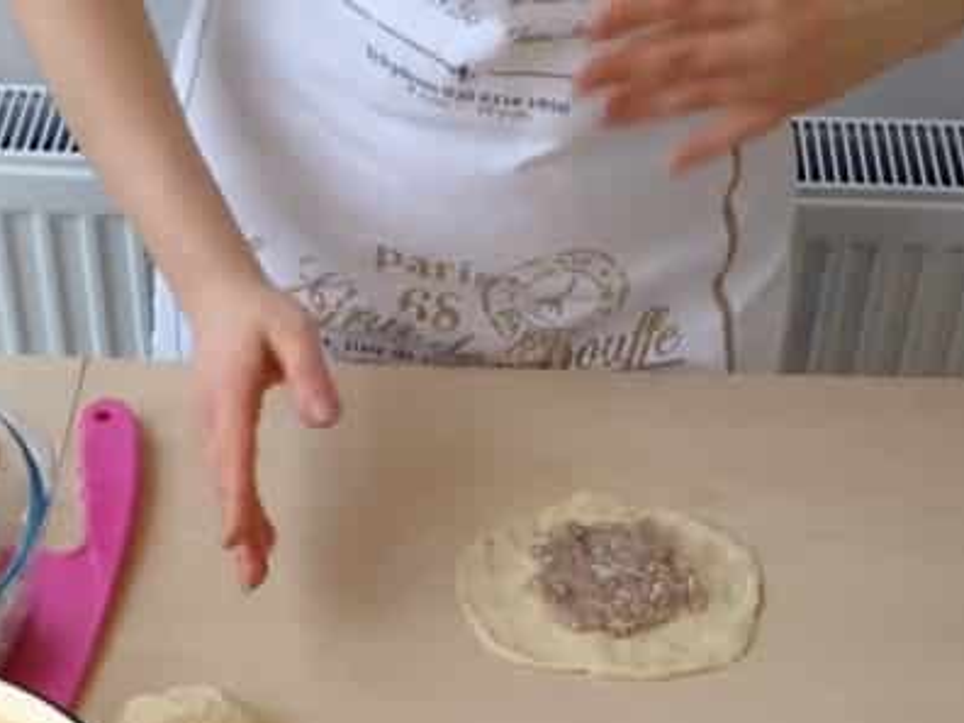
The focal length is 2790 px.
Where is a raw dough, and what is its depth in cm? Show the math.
Position in the image: (595, 653)
Endpoints: (458, 590), (758, 607)
Size in the image = √((758 - 458)² + (607 - 590)²) = 300 px
Physical size ≈ 13.3 cm
Depth = focal length × physical size / size in the image = 2790 × 13.3 / 300 = 123.7 cm
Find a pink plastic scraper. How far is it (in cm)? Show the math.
Position in the image: (86, 565)
Endpoints: (45, 697), (125, 405)
Size in the image = √((125 - 45)² + (697 - 405)²) = 303 px
Physical size ≈ 13.5 cm
Depth = focal length × physical size / size in the image = 2790 × 13.5 / 303 = 124.3 cm
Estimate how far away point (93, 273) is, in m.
1.83
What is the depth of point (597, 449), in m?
1.32
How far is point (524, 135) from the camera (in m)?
1.33
